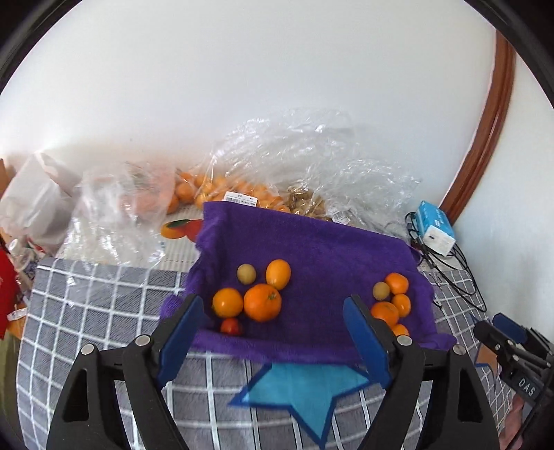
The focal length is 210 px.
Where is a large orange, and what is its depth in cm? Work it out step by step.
Pixel: (262, 299)
Endpoints: (244, 302), (281, 302)
Span in the image = 281 − 244 = 37 px
Real span ≈ 4.0 cm
Depth = focal length × real span / span in the image = 210 × 4.0 / 37 = 22.7 cm
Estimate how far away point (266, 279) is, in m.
0.27
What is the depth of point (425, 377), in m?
0.05
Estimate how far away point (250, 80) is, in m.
0.29
